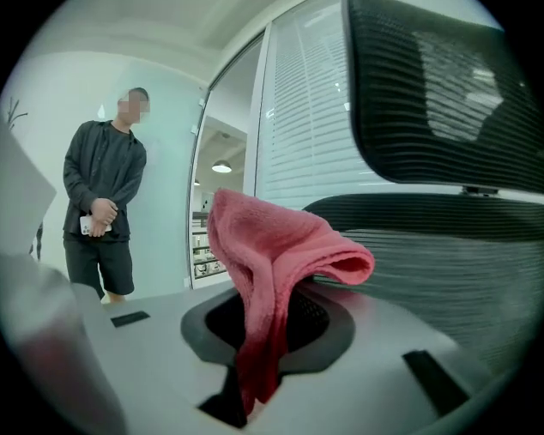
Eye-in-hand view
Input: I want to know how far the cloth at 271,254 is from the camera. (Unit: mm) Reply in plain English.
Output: In this image, the depth of the cloth at 271,254 is roughly 85 millimetres.
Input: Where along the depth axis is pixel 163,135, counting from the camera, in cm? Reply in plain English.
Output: Measured from the camera, pixel 163,135 is 78.1 centimetres away.
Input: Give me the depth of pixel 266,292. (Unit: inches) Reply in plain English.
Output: The distance between the lens and pixel 266,292 is 2.7 inches.
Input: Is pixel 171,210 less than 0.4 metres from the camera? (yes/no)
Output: no
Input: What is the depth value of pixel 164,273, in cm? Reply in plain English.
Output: Pixel 164,273 has a depth from the camera of 86.2 centimetres.
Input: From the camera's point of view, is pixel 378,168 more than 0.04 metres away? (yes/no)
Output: yes
